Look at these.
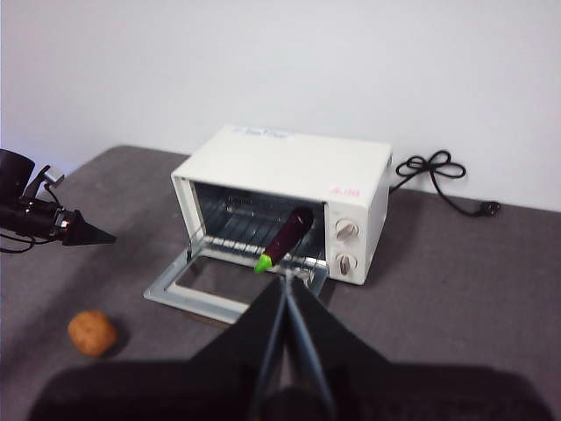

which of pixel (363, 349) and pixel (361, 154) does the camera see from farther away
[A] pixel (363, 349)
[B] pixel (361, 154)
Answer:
[B] pixel (361, 154)
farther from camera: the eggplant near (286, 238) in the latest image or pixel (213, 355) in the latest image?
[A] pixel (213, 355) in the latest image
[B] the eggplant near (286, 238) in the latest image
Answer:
[B] the eggplant near (286, 238) in the latest image
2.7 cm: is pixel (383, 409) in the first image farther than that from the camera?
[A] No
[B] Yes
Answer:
[B] Yes
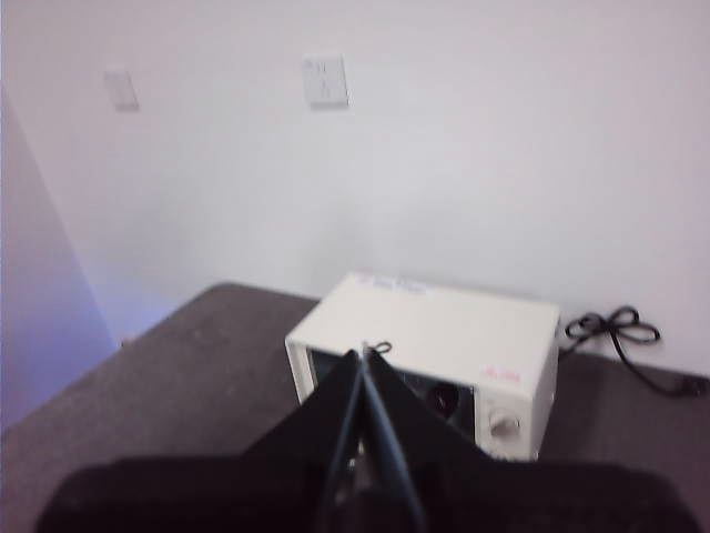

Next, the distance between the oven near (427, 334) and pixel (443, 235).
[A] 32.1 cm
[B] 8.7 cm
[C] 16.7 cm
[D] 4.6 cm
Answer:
[A] 32.1 cm
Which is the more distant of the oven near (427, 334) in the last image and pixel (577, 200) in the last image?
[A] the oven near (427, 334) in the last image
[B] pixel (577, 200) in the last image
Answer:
[B] pixel (577, 200) in the last image
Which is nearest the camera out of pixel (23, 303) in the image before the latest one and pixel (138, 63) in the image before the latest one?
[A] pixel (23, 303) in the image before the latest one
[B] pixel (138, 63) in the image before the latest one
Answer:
[A] pixel (23, 303) in the image before the latest one
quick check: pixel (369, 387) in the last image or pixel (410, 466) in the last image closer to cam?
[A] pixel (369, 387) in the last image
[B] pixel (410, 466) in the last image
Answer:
[B] pixel (410, 466) in the last image
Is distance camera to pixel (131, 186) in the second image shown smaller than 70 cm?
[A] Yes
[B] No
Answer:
[B] No
